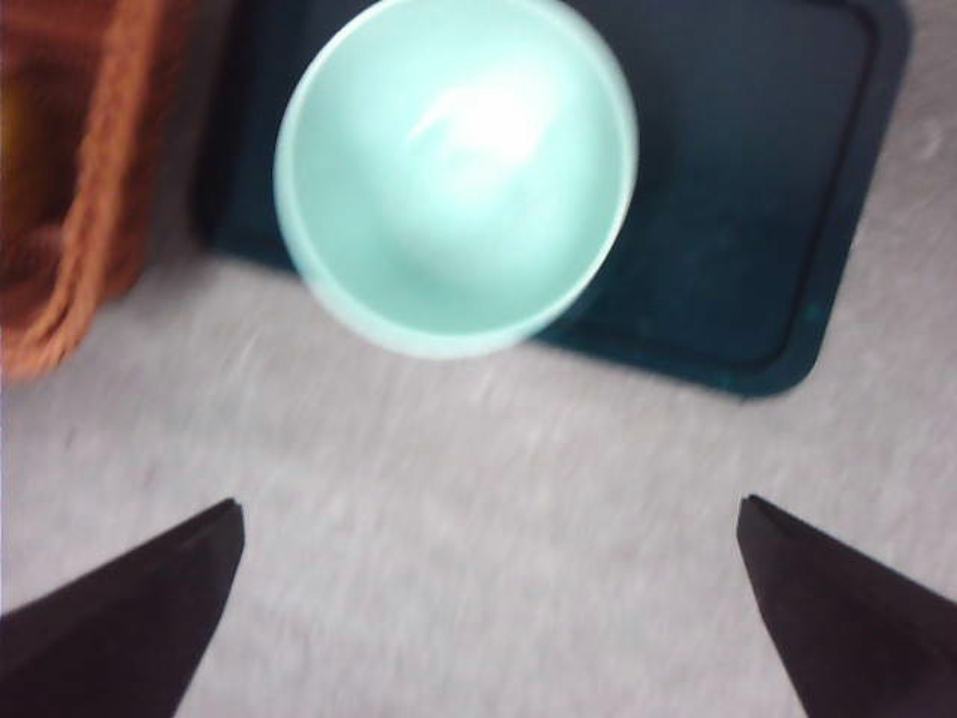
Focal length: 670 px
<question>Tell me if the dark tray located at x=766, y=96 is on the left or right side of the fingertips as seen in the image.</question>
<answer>Right.</answer>
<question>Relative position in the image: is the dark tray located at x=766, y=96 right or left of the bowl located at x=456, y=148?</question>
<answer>Right.</answer>
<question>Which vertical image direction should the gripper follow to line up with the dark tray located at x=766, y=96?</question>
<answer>Up.</answer>
